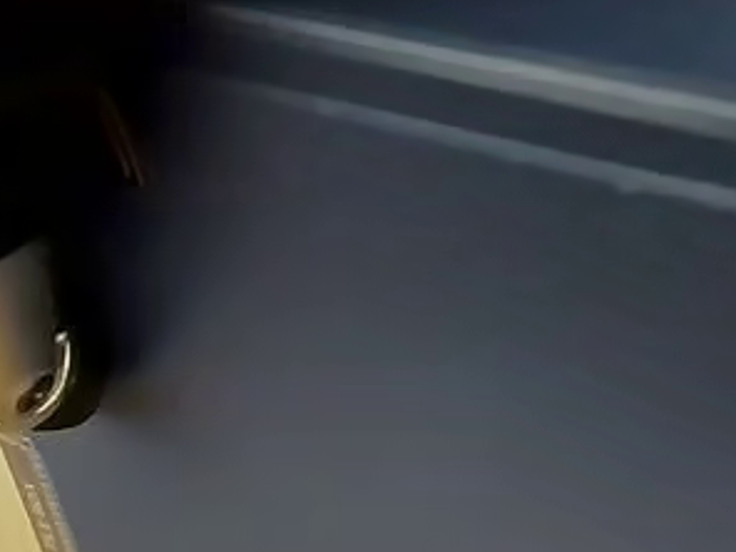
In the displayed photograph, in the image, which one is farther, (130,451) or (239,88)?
(130,451)

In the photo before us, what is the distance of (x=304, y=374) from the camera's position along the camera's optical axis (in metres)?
0.085

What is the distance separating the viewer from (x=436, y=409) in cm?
8.1

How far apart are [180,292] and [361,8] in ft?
0.123

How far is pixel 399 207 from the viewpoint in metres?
0.068

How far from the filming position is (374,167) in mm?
67

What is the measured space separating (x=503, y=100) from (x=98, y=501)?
8.7 centimetres

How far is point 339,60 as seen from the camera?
0.063 m

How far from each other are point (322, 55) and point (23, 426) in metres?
0.059

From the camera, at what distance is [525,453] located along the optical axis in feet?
0.264

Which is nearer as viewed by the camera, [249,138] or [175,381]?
[249,138]

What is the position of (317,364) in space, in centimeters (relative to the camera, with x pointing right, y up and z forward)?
(-0.6, -0.9, 8.4)

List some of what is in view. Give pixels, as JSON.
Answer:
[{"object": "folder", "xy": [588, 389]}]

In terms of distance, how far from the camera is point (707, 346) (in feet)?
0.224

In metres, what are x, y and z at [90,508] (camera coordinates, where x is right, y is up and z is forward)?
(-0.041, -0.034, 0.116)

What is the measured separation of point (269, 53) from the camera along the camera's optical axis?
0.209 feet

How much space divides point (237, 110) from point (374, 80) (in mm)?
13
